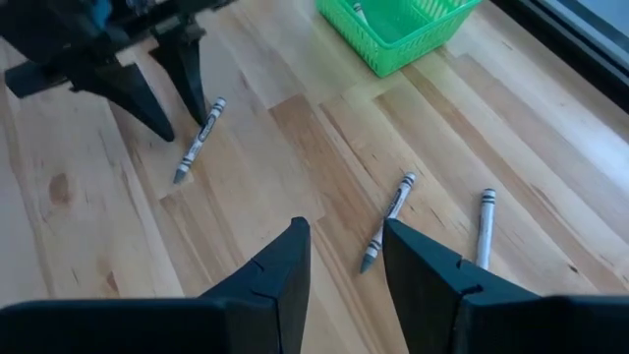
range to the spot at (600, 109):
290 mm
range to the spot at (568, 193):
262 mm
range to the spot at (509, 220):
255 mm
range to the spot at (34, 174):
290 mm
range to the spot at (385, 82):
313 mm
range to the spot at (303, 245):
83 mm
